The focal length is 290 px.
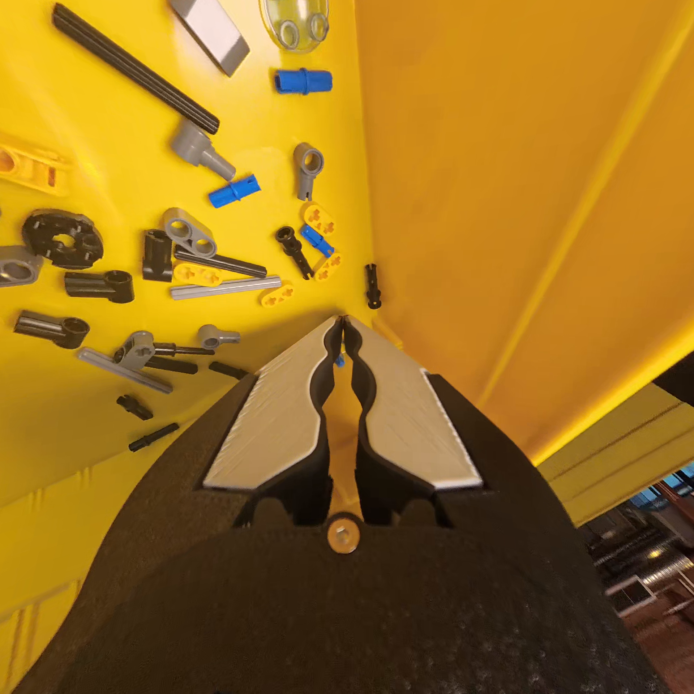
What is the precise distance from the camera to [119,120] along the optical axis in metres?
0.07

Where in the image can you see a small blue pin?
(339, 361)

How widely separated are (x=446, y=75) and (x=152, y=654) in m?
0.11

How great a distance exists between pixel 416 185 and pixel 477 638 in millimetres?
102

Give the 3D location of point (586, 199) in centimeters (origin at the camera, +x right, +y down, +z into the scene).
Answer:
(4.2, -2.6, 5.1)

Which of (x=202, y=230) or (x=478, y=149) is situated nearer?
(x=478, y=149)

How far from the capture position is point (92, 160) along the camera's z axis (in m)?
0.07

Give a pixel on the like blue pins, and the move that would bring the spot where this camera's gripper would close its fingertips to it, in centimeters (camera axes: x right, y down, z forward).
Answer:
(303, 80), offset (-1.2, -5.7, -7.5)

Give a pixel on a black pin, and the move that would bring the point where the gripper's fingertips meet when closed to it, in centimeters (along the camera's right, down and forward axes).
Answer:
[373, 286], offset (1.3, -1.5, -1.1)

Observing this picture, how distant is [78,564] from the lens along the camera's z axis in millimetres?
124

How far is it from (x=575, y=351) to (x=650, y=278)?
0.02 m

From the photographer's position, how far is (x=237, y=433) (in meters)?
0.07

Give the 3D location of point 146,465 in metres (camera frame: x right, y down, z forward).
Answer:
(-0.101, 0.060, 0.147)

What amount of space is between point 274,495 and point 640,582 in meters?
6.14

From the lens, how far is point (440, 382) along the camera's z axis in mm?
92

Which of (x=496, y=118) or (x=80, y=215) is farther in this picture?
(x=80, y=215)

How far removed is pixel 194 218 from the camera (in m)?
0.09

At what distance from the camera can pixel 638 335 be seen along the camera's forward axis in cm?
5.3

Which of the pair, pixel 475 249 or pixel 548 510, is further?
pixel 475 249

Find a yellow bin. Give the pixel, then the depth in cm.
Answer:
[507,188], 6.3 cm

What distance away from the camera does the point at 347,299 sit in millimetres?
147
